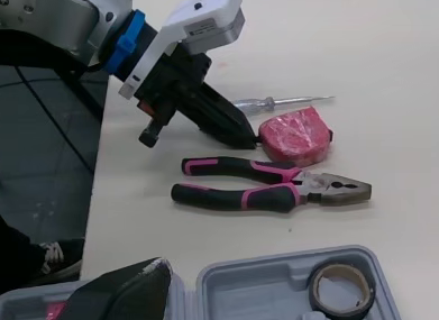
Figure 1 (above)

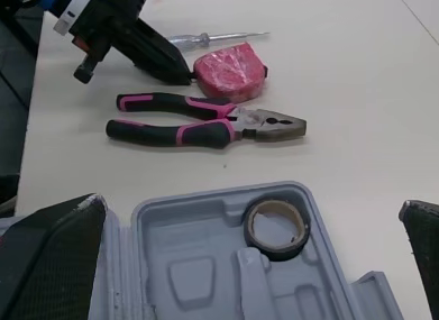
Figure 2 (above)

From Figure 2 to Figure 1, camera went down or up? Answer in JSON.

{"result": "up"}

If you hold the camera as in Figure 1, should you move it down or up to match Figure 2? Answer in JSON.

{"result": "down"}

